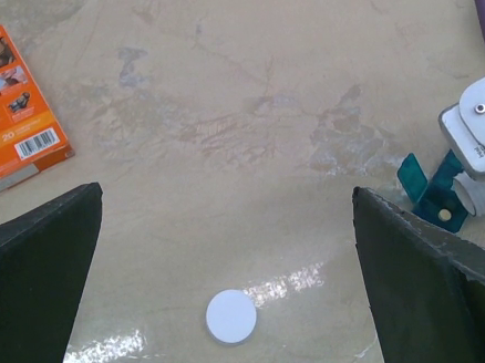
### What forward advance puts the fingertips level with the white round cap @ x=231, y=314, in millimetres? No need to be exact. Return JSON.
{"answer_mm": 30}

